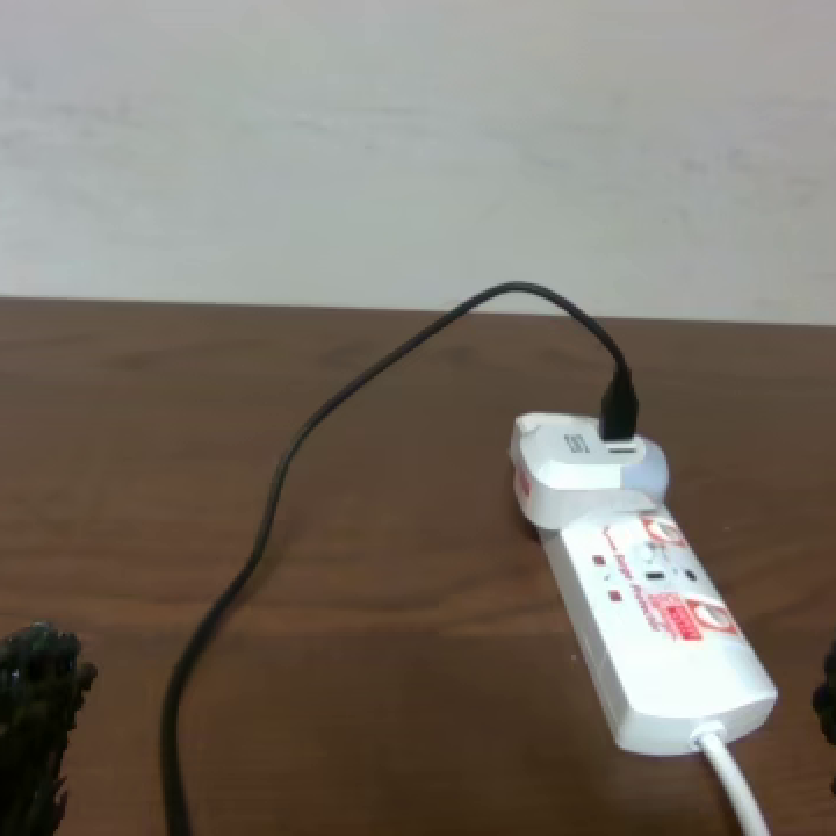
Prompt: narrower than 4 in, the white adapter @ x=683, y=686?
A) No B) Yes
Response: B) Yes

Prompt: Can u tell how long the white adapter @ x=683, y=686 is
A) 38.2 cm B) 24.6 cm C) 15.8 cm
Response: C) 15.8 cm

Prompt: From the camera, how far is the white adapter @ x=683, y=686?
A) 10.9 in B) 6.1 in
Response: A) 10.9 in

